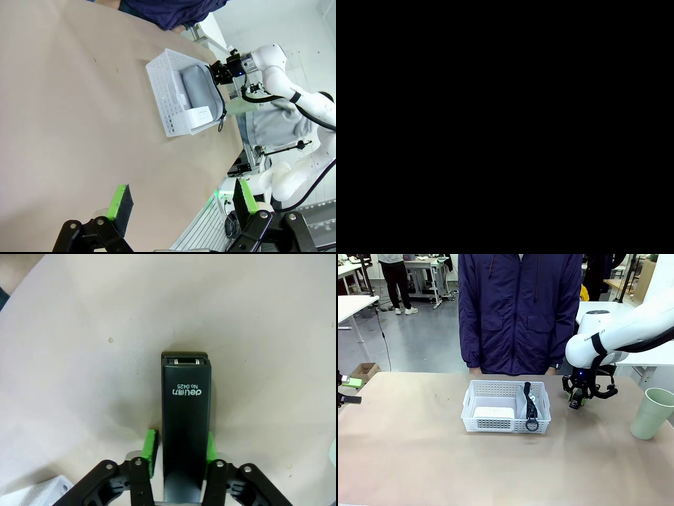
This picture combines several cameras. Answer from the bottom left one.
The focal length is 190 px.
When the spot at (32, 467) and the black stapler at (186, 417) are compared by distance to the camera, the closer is the black stapler at (186, 417).
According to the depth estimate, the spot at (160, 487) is 17.4 centimeters from the camera.
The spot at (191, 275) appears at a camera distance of 11.5 centimeters.
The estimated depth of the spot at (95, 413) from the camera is 15.5 centimeters.
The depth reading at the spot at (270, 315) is 12.1 centimeters.
